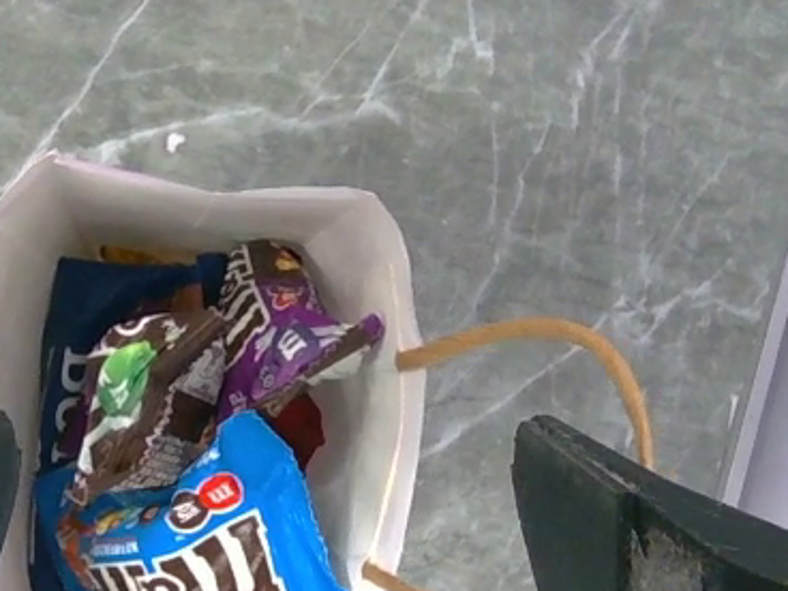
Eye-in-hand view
Input: Tell me whether the blue packet at (221, 551) is left or right of the end effector.
Output: It's left for the blue packet at (221, 551).
Input: Gripper pointing at the purple packet at (288, 343) with under 0.05 m of offset from its axis?
Output: no
Input: How far is the blue packet at (221, 551) from where the picture was taken?
Output: Depth: 0.24 m.
Input: What's the forward offset of the purple packet at (288, 343) from the fingertips along the tool axis?
Output: I'd say 0.07 m.
